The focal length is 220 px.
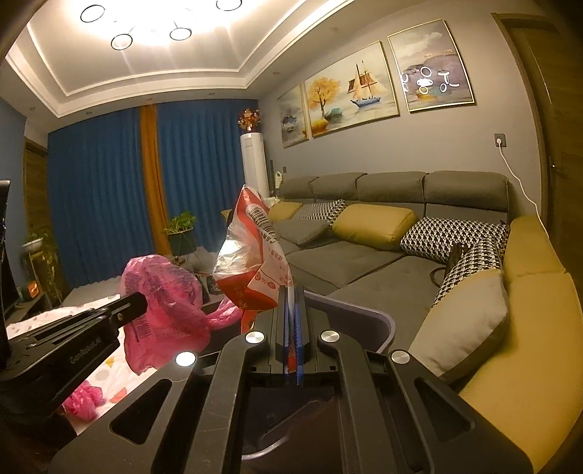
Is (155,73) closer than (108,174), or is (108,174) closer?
(155,73)

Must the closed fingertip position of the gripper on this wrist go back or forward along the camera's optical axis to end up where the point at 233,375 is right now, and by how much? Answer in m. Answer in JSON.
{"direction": "back", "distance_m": 0.070}

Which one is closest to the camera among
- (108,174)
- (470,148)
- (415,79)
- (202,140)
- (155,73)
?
(470,148)

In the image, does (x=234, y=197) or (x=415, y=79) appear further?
(x=234, y=197)

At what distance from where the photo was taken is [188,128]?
284.2 cm

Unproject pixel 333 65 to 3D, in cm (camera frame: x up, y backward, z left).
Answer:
(183.7, -185.3, -45.9)

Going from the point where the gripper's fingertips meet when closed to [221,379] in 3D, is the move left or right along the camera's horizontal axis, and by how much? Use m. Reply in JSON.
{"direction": "left", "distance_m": 0.022}

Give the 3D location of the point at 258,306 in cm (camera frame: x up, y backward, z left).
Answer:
(-4.5, -14.4, 2.1)

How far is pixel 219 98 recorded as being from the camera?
2978 mm

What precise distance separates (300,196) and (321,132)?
0.797 metres

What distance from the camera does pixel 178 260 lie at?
95.2 cm

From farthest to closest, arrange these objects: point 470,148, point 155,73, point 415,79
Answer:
point 155,73, point 415,79, point 470,148

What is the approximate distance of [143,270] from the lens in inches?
5.75

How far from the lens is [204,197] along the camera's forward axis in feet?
10.365

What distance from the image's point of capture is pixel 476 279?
1.243 ft

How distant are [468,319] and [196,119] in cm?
368.9

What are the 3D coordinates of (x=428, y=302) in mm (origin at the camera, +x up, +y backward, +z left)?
(-246, -718, -529)

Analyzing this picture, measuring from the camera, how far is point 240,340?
2.97 inches

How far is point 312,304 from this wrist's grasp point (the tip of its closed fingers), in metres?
0.203

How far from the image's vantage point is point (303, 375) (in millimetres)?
66

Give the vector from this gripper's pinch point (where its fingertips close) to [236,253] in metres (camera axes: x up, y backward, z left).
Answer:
(0.026, -0.019, 0.037)

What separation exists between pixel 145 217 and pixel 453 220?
3410 millimetres

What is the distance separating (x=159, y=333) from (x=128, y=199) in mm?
3273

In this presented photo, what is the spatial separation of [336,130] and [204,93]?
6.869 feet

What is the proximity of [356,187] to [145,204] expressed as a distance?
8.986 feet

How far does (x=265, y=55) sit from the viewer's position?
2.174 m

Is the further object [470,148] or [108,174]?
[108,174]
